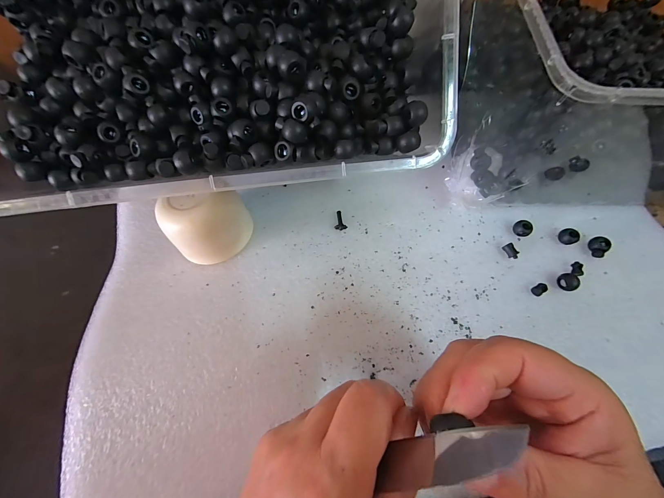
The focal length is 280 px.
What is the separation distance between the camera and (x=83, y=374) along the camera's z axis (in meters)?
0.188

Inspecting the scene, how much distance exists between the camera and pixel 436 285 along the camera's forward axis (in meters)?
0.252

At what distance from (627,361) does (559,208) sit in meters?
0.144

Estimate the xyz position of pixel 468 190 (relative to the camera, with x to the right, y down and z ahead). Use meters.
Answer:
(0.132, -0.057, 0.269)

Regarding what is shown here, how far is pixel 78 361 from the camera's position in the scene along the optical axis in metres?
0.193

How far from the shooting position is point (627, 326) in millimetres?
243

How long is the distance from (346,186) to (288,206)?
0.062m

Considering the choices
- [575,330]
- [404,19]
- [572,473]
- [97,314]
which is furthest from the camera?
[575,330]

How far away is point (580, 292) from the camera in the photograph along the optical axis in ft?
0.823

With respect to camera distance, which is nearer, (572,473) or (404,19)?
(572,473)

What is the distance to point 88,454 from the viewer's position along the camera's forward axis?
174 mm

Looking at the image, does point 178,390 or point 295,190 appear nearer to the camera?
point 178,390

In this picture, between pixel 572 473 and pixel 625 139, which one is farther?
pixel 625 139

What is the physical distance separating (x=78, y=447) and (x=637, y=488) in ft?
0.938

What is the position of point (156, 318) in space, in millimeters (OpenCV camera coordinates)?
(-133, 52, 211)

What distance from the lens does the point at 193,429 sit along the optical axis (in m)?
0.187

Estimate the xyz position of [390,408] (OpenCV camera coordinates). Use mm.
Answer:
(26, 71, 124)

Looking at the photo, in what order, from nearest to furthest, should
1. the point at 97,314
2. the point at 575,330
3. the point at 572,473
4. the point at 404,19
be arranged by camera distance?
the point at 572,473
the point at 404,19
the point at 97,314
the point at 575,330

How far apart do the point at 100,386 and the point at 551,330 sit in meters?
0.349

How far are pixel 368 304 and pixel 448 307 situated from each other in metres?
0.072

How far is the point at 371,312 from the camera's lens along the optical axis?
23.6 centimetres

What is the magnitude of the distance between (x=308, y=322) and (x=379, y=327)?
0.197 feet

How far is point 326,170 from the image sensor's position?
28.9 centimetres
